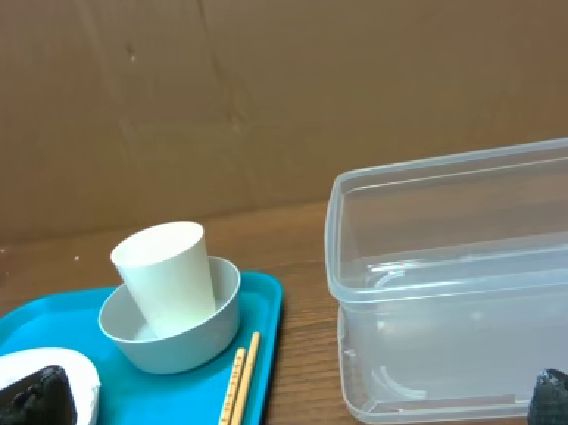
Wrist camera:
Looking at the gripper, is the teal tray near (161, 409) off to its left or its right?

Left!

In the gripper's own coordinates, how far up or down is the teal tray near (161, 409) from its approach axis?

The gripper should go 20 cm down.

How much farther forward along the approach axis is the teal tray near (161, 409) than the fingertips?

19 cm ahead.

